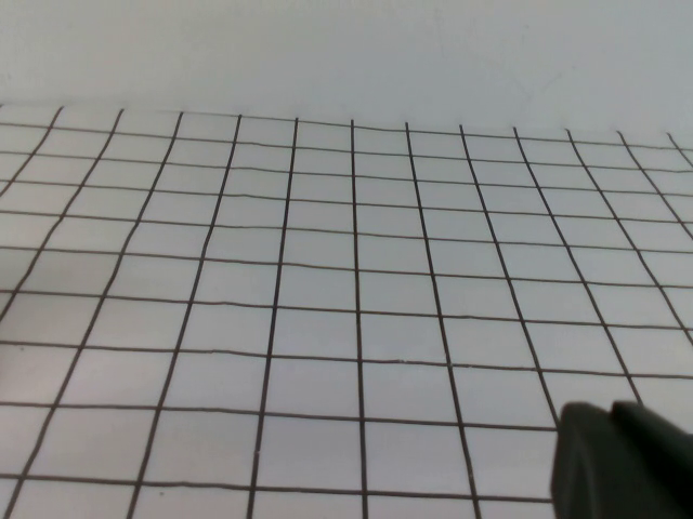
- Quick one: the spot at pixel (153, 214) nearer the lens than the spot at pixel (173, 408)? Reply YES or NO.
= NO
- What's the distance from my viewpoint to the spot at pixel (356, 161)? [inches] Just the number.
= 20.9
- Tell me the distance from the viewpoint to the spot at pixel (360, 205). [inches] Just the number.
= 18.9
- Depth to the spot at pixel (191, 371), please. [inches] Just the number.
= 13.4
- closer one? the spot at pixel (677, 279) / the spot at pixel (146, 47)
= spot at pixel (677, 279)
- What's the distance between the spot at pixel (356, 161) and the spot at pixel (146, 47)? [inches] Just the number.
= 7.5
